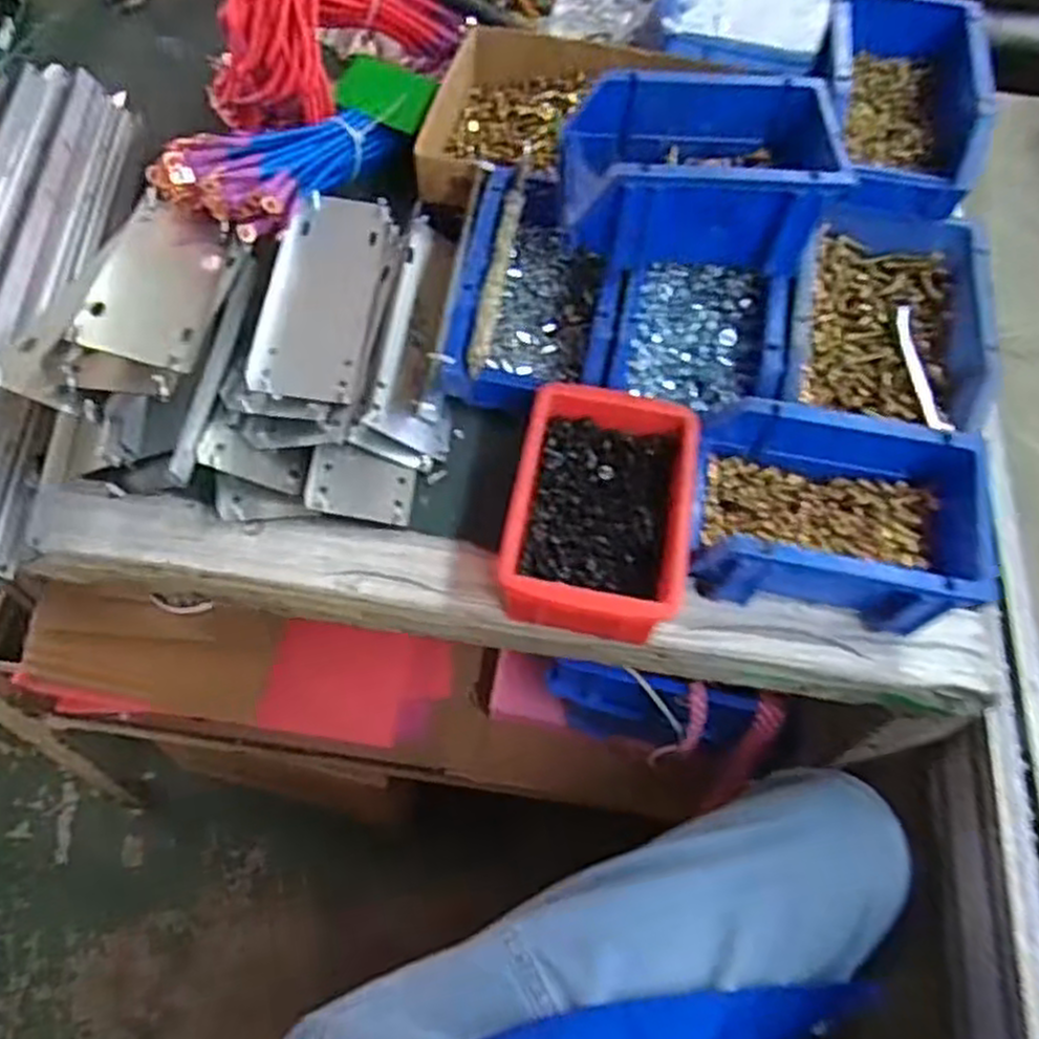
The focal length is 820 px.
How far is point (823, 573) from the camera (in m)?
0.440
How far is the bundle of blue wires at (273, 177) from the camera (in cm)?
58.0
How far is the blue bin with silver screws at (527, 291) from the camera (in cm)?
54.6
